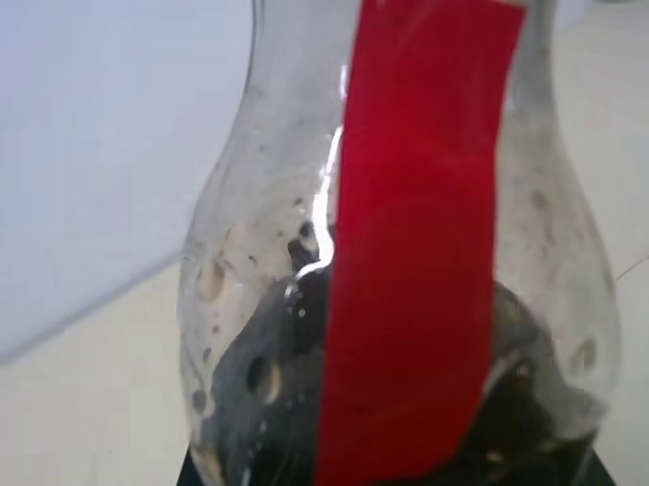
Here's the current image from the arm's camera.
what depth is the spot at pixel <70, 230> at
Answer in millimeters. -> 526 mm
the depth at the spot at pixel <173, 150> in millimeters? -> 549 mm
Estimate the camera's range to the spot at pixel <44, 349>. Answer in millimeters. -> 537 mm
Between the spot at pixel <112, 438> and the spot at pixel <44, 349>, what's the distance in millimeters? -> 265 mm
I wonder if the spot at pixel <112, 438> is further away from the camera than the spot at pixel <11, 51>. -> no
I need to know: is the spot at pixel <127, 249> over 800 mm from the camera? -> no
